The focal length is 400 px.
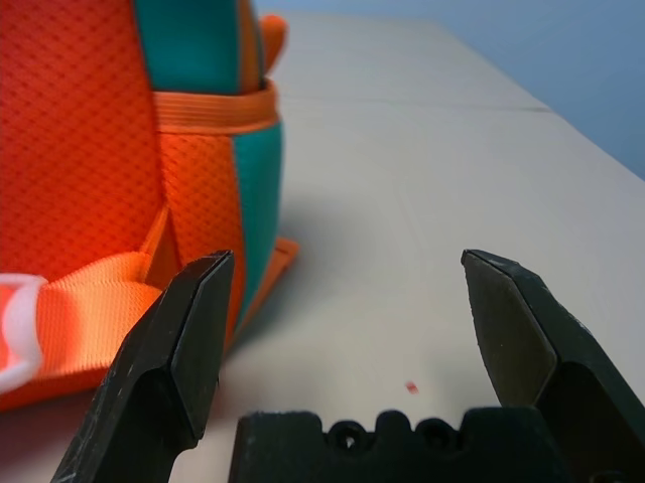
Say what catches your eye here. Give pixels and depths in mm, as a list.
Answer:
- backpack [92, 150]: 128 mm

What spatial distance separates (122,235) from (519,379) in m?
0.131

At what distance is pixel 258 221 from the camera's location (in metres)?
0.157

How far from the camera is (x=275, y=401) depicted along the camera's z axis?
16.3cm

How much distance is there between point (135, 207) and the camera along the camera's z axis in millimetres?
139

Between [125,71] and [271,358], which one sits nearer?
[125,71]

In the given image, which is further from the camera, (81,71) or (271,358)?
(271,358)

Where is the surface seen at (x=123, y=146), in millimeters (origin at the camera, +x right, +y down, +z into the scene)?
(-63, -31, 129)

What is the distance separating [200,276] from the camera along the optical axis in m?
0.100

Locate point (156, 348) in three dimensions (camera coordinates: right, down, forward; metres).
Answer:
(-0.031, 0.021, 0.076)

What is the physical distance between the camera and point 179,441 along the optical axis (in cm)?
8.2

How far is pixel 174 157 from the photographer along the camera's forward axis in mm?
134

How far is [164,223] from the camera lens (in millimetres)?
141

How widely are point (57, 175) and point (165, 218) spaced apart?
0.036 m

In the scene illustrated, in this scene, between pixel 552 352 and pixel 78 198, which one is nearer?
pixel 552 352

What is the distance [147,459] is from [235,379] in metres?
0.104

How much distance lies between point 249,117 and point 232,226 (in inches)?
1.60

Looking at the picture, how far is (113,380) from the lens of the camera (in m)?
0.070
